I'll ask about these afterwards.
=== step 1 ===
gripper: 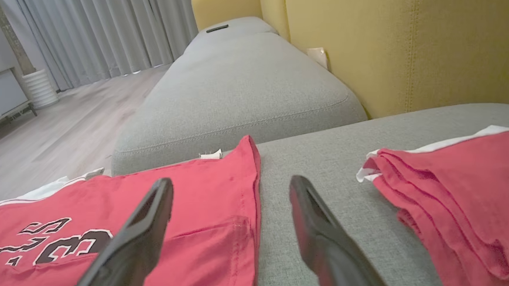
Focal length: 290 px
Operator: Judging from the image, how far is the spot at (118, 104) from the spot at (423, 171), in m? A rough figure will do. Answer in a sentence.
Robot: The actual distance between the spot at (118, 104) and the spot at (423, 171) is close to 2.5 metres.
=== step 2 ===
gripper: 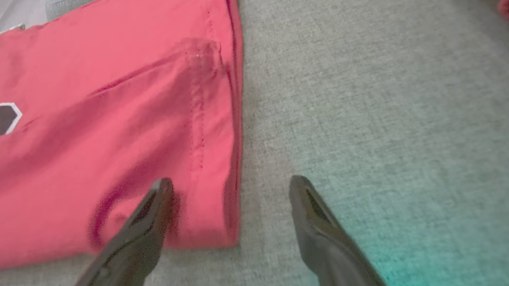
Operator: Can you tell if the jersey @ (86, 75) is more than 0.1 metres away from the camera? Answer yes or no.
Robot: yes
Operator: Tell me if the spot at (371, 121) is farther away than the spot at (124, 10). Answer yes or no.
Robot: no
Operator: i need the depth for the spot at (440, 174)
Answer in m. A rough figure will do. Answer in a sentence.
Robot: Along the camera's viewing axis, the spot at (440, 174) is 0.1 metres out.
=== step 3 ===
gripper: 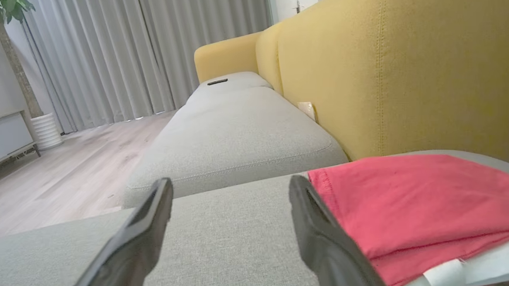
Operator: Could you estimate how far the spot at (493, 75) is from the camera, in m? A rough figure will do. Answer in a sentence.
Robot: The distance from the camera to the spot at (493, 75) is 0.6 metres.
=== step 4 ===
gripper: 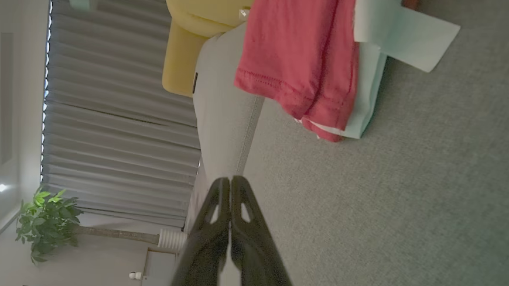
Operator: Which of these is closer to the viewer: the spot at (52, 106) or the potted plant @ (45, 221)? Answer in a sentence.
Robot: Between the spot at (52, 106) and the potted plant @ (45, 221), the one that comes first in depth is the potted plant @ (45, 221).
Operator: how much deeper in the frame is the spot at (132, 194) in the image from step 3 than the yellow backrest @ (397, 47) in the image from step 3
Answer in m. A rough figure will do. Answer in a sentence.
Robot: Depth-wise, the spot at (132, 194) in the image from step 3 exceeds the yellow backrest @ (397, 47) in the image from step 3 by 0.1 metres.
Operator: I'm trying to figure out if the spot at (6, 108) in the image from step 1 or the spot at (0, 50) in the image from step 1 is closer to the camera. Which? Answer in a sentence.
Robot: Comparing the spot at (6, 108) in the image from step 1 and the spot at (0, 50) in the image from step 1, the smaller distance from the camera belongs to the spot at (6, 108) in the image from step 1.
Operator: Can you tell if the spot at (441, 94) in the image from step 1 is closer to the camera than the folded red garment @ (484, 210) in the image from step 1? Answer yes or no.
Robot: no
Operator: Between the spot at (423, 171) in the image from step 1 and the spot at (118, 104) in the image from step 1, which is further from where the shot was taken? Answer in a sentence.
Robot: When the spot at (118, 104) in the image from step 1 and the spot at (423, 171) in the image from step 1 are compared by camera distance, the farther is the spot at (118, 104) in the image from step 1.
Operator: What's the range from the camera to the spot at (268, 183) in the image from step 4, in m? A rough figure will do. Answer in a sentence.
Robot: From where the picture was taken, the spot at (268, 183) in the image from step 4 is about 0.3 metres away.
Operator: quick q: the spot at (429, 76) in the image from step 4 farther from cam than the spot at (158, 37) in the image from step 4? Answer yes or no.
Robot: no
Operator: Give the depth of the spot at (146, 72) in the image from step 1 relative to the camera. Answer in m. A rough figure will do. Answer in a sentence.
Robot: Measured from the camera, the spot at (146, 72) in the image from step 1 is 3.4 metres away.
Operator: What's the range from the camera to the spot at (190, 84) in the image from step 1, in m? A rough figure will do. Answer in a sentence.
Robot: The camera is separated from the spot at (190, 84) in the image from step 1 by 0.8 metres.
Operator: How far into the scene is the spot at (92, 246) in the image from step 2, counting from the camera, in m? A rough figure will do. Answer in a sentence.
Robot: Relative to the camera, the spot at (92, 246) in the image from step 2 sits at a depth of 0.1 metres.
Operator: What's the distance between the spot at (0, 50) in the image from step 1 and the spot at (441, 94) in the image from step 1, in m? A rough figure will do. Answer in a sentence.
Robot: The spot at (441, 94) in the image from step 1 lies at a distance from the spot at (0, 50) in the image from step 1 of about 3.8 metres.
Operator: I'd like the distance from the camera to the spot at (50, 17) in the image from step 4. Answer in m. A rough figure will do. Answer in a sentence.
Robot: Along the camera's viewing axis, the spot at (50, 17) in the image from step 4 is 3.2 metres out.
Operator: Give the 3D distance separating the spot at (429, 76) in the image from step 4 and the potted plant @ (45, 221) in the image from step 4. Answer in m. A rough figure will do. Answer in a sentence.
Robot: The distance of the spot at (429, 76) in the image from step 4 from the potted plant @ (45, 221) in the image from step 4 is about 3.7 metres.
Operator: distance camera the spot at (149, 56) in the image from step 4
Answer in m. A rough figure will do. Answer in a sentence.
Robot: Seen from the camera, the spot at (149, 56) in the image from step 4 lies at a depth of 3.5 metres.
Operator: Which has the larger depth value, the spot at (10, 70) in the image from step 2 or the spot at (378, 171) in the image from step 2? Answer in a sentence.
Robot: Of the spot at (10, 70) in the image from step 2 and the spot at (378, 171) in the image from step 2, the one farther from the camera is the spot at (10, 70) in the image from step 2.
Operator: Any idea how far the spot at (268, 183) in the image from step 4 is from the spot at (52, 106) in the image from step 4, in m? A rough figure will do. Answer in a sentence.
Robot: distance from the spot at (268, 183) in the image from step 4 to the spot at (52, 106) in the image from step 4 is roughly 4.0 metres
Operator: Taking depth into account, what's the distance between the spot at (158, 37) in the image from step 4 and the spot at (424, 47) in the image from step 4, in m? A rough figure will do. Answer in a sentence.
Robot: The Euclidean distance from the spot at (158, 37) in the image from step 4 to the spot at (424, 47) in the image from step 4 measures 3.7 metres.
